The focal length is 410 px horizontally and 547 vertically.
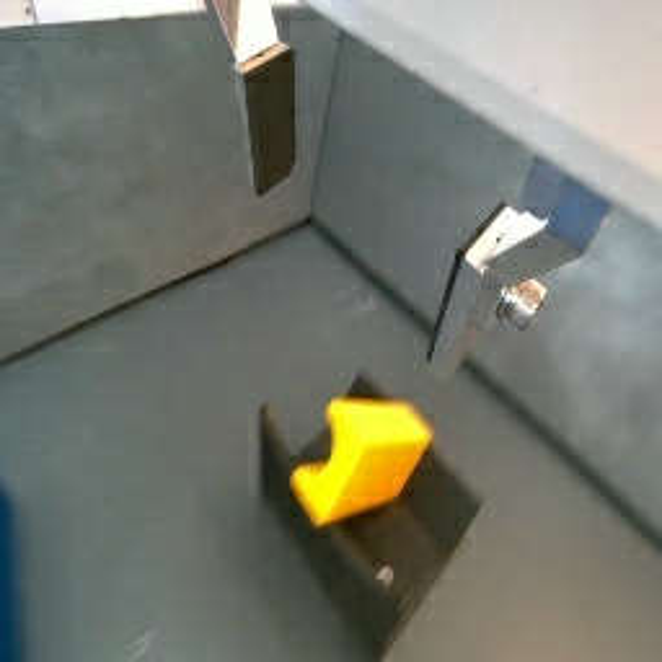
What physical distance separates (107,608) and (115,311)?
21.9 centimetres

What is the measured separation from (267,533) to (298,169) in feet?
1.155

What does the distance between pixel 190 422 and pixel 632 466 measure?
36.6 cm

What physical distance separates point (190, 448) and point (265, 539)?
84 millimetres

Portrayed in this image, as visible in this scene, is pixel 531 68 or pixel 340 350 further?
pixel 340 350

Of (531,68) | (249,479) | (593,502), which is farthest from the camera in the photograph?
(593,502)

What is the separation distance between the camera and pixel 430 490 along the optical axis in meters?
0.297

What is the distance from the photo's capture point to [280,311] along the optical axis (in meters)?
0.429

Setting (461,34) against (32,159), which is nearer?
(461,34)

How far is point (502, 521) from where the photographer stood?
0.315 metres

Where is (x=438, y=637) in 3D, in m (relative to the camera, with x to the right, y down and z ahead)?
(0.075, 0.149, 0.262)

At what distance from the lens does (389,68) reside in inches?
20.30

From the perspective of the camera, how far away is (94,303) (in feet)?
1.259

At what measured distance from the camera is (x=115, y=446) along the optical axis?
1.040 ft

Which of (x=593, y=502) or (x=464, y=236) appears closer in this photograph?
(x=593, y=502)

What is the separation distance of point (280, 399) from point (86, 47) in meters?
0.320

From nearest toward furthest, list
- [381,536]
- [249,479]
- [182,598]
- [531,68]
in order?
[531,68] → [182,598] → [381,536] → [249,479]

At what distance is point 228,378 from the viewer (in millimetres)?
369

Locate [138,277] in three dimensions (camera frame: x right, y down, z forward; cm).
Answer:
(-18.6, -4.2, 40.7)

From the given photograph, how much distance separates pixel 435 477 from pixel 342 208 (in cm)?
29.5

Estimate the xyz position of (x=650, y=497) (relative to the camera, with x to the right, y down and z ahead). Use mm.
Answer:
(262, 99, 322)

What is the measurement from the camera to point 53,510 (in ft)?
0.926

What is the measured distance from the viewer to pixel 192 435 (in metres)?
0.330
